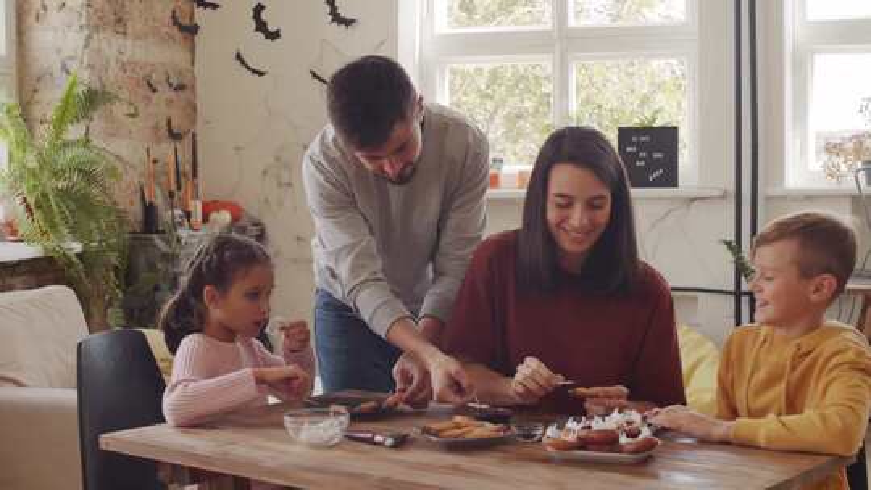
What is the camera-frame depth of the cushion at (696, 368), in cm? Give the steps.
Edge pixels: (697, 329), (706, 412)
Actual span parallel to the image plane ~ 30.1 cm
Apparent span = sqrt((706 - 697)**2 + (412 - 329)**2) = 83 px
Focal length ~ 1180 px
Depth = focal length * actual span / apparent span = 1180 * 30.1 / 83 = 427.9 cm
